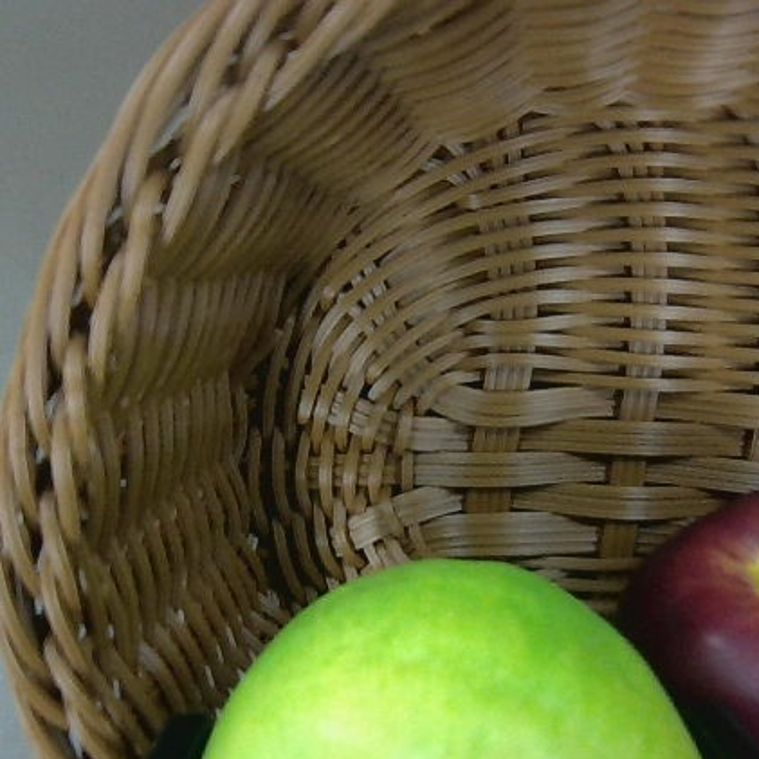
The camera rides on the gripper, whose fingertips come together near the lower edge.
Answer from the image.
Query: How far is the green apple displaced vertically from the end effector's aim, in the end effector frame in m?
Result: 0.023 m up
